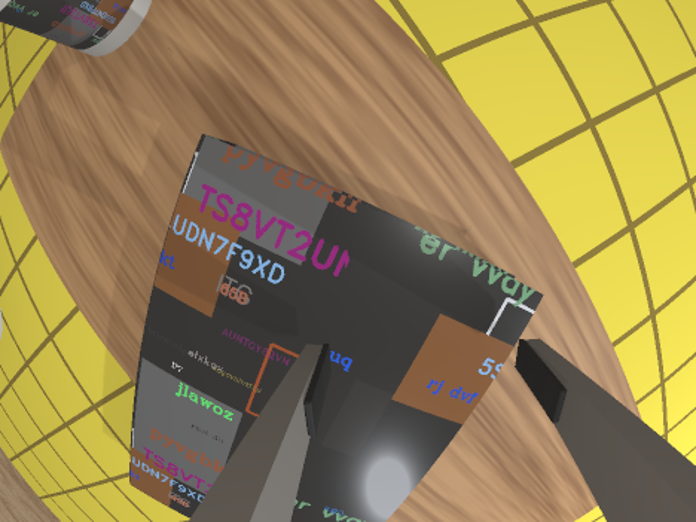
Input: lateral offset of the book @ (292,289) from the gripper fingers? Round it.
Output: 5 centimetres to the left
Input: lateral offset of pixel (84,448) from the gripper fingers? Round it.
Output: 26 centimetres to the left
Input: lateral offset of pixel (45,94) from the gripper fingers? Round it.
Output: 23 centimetres to the left
